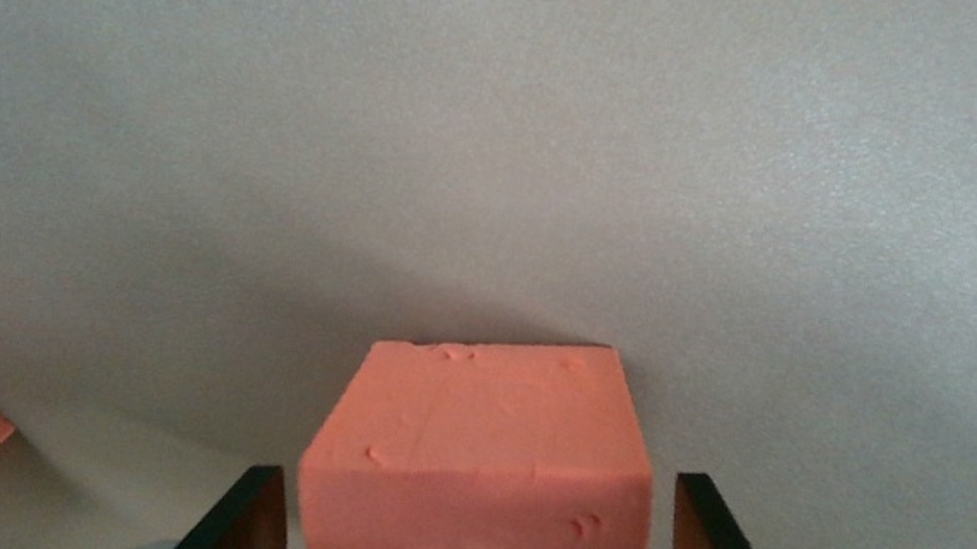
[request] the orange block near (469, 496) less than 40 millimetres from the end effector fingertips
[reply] no
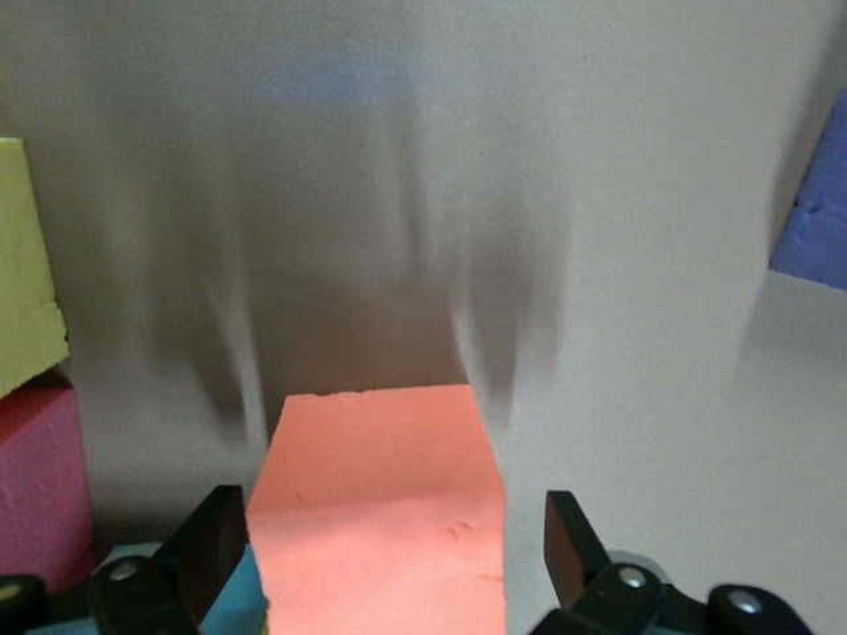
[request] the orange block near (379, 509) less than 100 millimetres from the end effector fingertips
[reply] yes
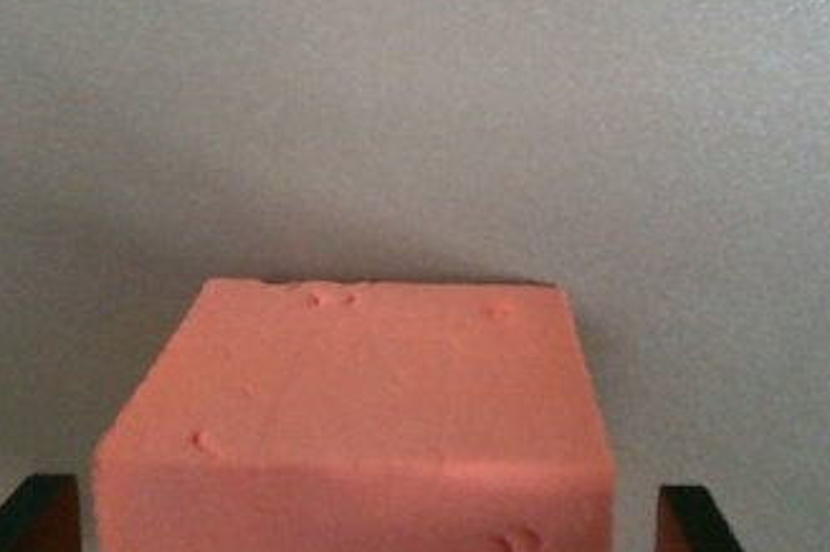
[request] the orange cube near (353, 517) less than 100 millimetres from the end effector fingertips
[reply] yes
